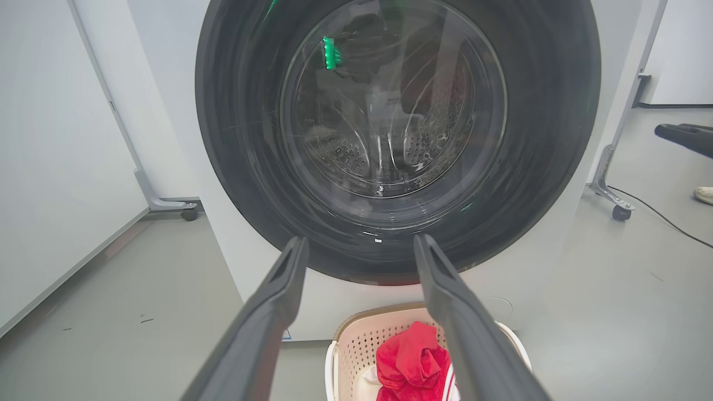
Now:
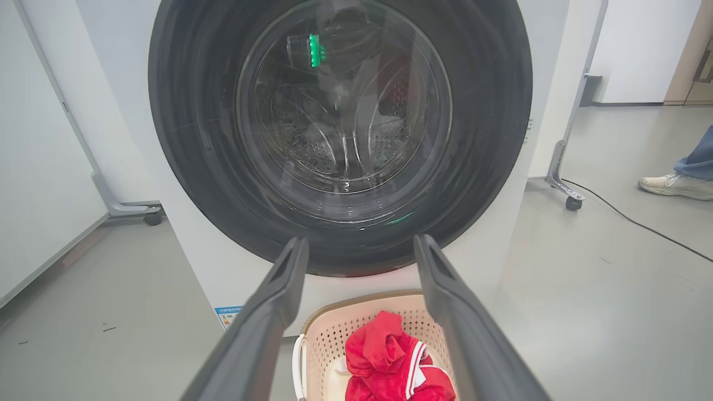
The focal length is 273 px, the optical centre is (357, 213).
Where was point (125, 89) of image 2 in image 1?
[172, 90]
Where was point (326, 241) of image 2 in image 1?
[362, 247]
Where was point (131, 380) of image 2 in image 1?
[166, 374]
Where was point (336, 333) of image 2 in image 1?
[367, 341]
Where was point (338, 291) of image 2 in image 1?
[372, 298]
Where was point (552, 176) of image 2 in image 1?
[598, 183]
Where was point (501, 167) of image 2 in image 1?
[557, 175]
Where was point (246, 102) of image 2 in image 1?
[288, 103]
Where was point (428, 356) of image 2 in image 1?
hidden
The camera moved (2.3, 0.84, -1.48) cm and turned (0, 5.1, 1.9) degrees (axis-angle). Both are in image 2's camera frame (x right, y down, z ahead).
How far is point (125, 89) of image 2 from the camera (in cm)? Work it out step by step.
Same point in image 1: (172, 90)
Lens distortion: too large to triangulate
Depth ≈ 33.6 cm
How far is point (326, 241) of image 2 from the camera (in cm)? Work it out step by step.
Same point in image 1: (362, 247)
Lens distortion: small
Corrected for the turn = (362, 247) rotated by (0, -5.1, -1.9) degrees = (339, 247)
Parallax in x = 339 - 326 = 13 px
Pixels from centre = 339 - 357 = -18 px
Depth = (focal length × move right - pixels from centre × move ahead) / parallax = (273 × 2.3 - (-18) × (-1.48)) / 13 = (627.9 - 26.64) / 13 = 601.26 / 13 = 46.3 cm
